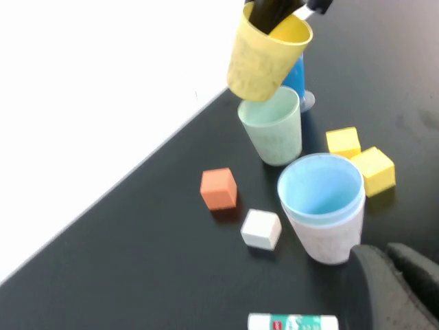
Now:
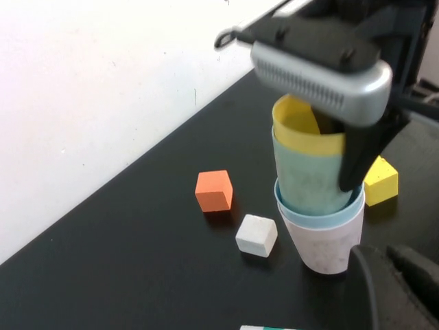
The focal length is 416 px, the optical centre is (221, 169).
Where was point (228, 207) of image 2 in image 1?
[234, 205]
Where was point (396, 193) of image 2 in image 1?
[394, 184]
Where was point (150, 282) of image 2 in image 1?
[162, 278]
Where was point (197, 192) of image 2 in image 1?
[203, 190]
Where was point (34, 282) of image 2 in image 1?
[52, 284]
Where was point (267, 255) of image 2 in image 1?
[272, 248]
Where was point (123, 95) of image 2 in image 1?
[127, 101]
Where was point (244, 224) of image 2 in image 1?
[249, 219]
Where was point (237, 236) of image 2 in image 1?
[243, 231]
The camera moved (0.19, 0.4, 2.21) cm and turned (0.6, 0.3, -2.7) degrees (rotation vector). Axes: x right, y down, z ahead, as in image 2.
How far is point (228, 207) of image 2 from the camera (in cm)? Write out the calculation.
Same point in image 1: (234, 205)
Lens distortion: small
With the camera's turn undone = (234, 205) rotated by (-0.6, -0.3, 2.7) degrees = (230, 210)
Shift in y = 210 − 207 = 3 px, too small to triangulate
Estimated depth ≈ 51.7 cm
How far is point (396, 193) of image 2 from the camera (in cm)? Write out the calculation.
Same point in image 1: (394, 184)
Lens distortion: small
With the camera's turn undone = (394, 184) rotated by (-0.6, -0.3, 2.7) degrees = (391, 196)
Shift in x = 391 − 396 = -5 px, too small to triangulate
Estimated depth ≈ 46.8 cm
